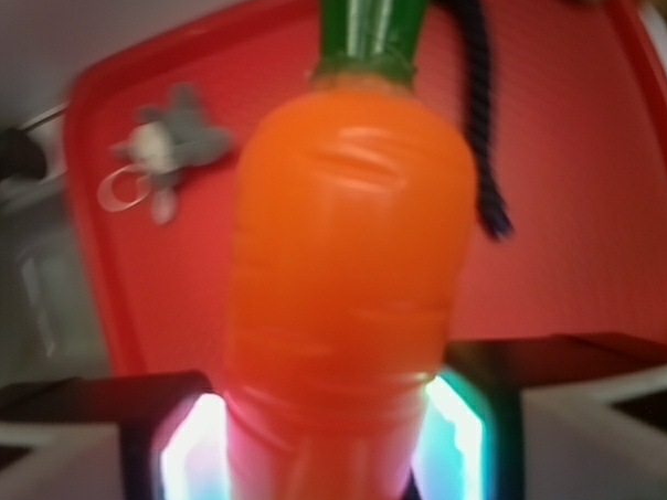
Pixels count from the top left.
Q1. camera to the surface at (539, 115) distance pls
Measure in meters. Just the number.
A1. 0.230

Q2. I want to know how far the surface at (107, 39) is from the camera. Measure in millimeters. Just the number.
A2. 239

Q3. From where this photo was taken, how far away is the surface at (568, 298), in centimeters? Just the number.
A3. 22.9

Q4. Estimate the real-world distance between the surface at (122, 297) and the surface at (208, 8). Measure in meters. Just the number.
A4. 0.217

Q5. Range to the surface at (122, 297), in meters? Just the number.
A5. 0.259

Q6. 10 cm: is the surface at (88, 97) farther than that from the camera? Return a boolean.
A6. true

